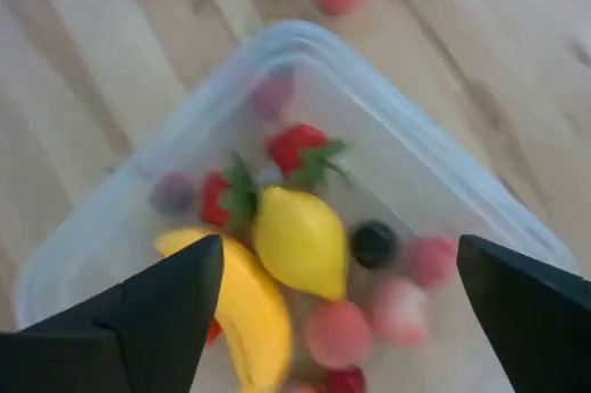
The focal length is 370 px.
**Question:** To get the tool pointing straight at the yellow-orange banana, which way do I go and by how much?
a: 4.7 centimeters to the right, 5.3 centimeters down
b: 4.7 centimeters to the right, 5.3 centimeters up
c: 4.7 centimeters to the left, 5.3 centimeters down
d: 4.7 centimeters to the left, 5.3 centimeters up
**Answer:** c

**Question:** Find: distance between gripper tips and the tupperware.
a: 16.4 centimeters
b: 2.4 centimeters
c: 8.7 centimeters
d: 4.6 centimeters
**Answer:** a

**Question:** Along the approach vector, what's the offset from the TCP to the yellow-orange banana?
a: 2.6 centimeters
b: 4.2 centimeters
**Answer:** b

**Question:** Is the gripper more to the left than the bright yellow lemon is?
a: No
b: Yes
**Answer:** a

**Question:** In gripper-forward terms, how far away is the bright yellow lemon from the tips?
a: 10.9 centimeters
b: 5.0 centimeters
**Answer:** b

